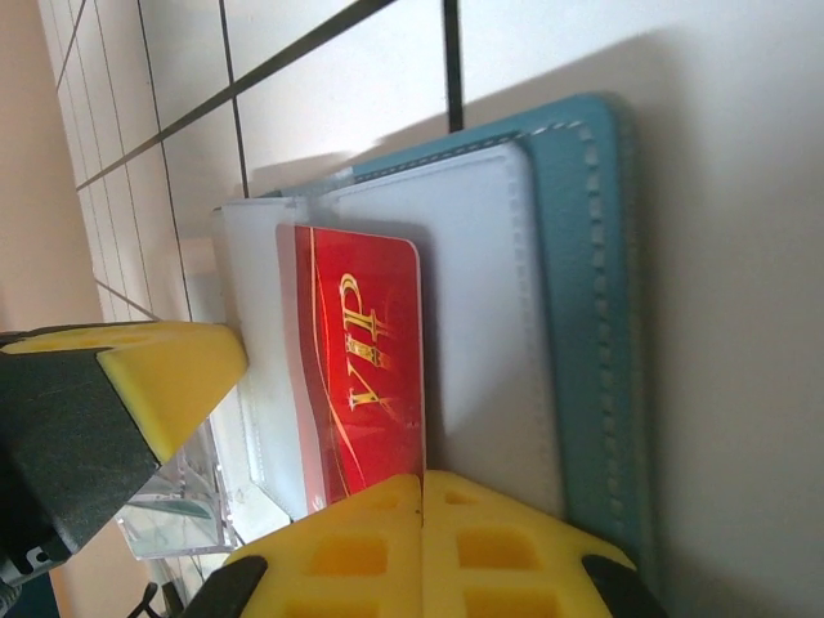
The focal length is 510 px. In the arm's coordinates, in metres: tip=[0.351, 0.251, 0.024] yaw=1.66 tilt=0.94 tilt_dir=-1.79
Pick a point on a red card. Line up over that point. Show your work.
Red card: pixel (366, 372)
Where the gripper would land: (467, 481)
Error right in the image ≈ -0.013 m
Error up in the image ≈ 0.021 m
Image right, in the arm's axes = (cos(yaw), sin(yaw)) = (cos(1.66), sin(1.66)) = (-0.089, 0.996)
Image up, in the arm's axes = (-sin(yaw), cos(yaw)) = (-0.996, -0.089)
Move = error right · image right + error up · image up = -0.013 · (-0.089, 0.996) + 0.021 · (-0.996, -0.089) = (-0.020, -0.015) m
Goal = tip + move = (0.351, 0.251) + (-0.020, -0.015) = (0.331, 0.236) m
Length of the move = √((-0.020)² + (-0.015)²) = 0.025 m
Lined up to begin with (within 0.02 m)? 0.025 ≥ 0.02, so no
